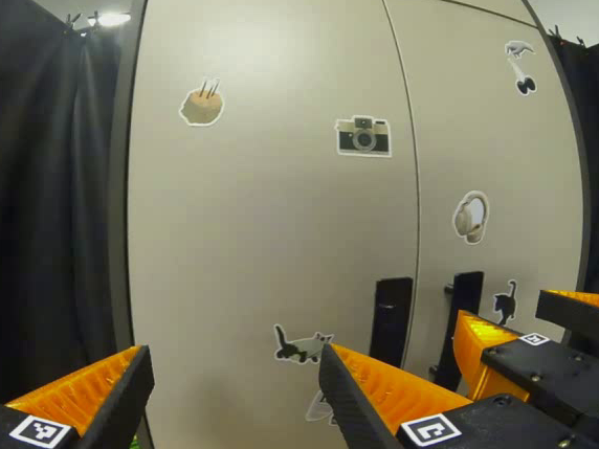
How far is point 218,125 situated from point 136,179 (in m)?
0.08

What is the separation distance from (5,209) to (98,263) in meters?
0.31

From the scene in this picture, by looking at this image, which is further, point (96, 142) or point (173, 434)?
point (96, 142)

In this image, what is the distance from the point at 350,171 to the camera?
267 mm

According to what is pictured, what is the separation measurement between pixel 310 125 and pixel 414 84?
0.11 metres

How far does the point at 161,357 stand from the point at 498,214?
34.3 centimetres

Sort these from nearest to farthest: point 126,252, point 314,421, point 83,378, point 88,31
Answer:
point 83,378, point 126,252, point 314,421, point 88,31

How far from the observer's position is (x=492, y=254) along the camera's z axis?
28.8cm

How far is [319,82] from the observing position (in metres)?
0.26

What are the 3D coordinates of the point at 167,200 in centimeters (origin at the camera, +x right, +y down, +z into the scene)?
(-10.4, -2.1, 24.8)

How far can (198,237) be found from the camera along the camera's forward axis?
9.97 inches

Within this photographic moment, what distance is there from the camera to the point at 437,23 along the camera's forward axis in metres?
0.28

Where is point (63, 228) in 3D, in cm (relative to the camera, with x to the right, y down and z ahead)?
(-60.7, 2.3, 71.5)

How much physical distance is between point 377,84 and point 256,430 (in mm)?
384

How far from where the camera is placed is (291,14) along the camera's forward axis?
25.8cm

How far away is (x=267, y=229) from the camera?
0.855 ft

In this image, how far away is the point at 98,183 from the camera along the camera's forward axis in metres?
0.78

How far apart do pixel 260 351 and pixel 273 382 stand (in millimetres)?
40

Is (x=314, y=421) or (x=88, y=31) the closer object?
(x=314, y=421)

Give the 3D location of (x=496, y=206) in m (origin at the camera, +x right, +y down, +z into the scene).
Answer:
(0.194, -0.015, 0.286)

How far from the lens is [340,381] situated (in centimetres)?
12.4

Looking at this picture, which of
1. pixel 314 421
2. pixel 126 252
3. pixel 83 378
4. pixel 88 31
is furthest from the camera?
pixel 88 31

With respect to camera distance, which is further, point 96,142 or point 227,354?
point 96,142
